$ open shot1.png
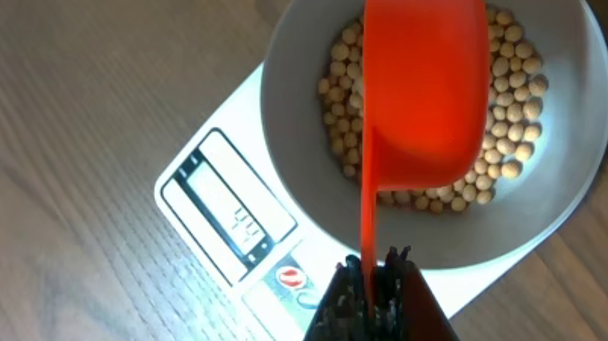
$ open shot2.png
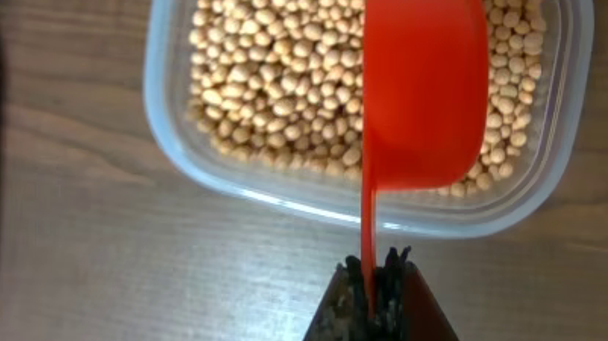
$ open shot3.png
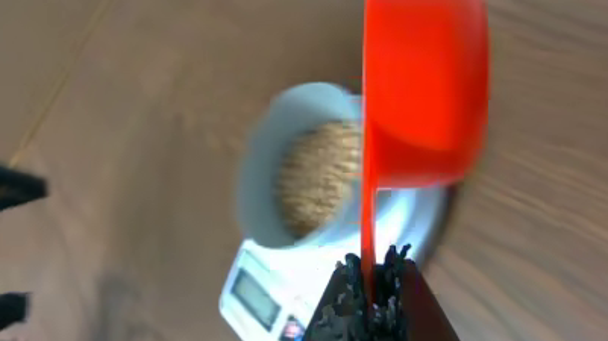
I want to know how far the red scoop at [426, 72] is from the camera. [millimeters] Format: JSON {"estimate_mm": 103}
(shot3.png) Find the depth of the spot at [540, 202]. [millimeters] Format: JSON {"estimate_mm": 297}
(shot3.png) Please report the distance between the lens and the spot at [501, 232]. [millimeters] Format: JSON {"estimate_mm": 309}
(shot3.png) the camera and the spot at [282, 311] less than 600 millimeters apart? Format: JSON {"estimate": true}
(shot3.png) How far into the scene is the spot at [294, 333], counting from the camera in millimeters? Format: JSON {"estimate_mm": 379}
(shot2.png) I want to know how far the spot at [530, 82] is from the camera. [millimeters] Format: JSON {"estimate_mm": 179}
